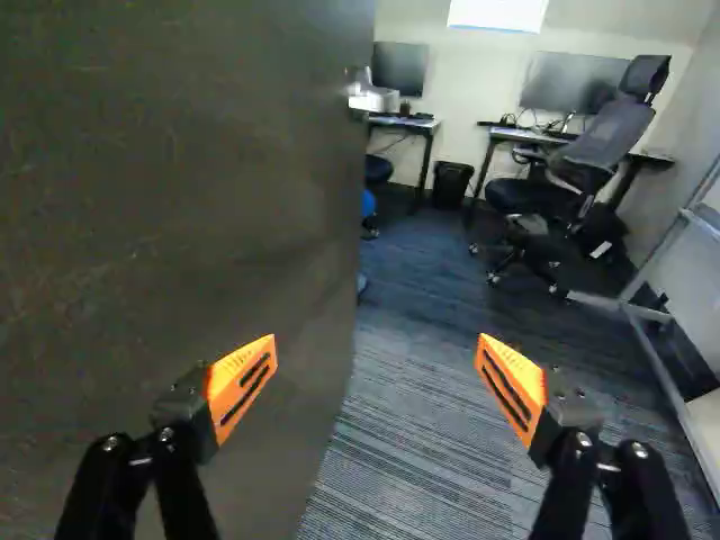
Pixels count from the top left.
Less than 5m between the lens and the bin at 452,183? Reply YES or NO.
YES
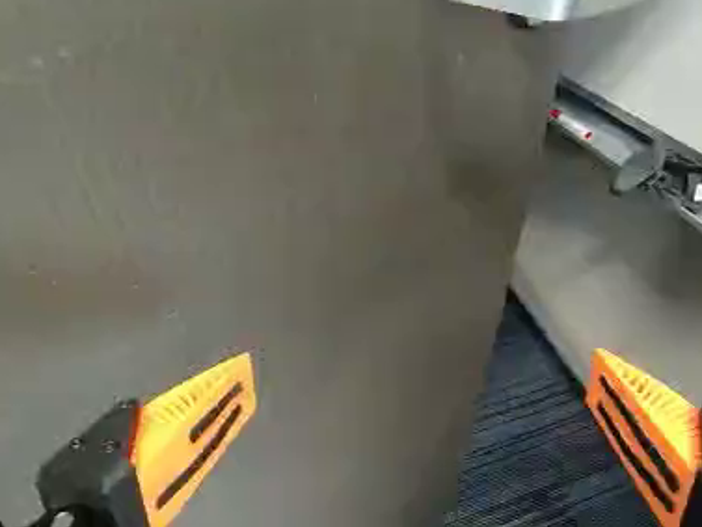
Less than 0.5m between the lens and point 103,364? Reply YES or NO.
YES
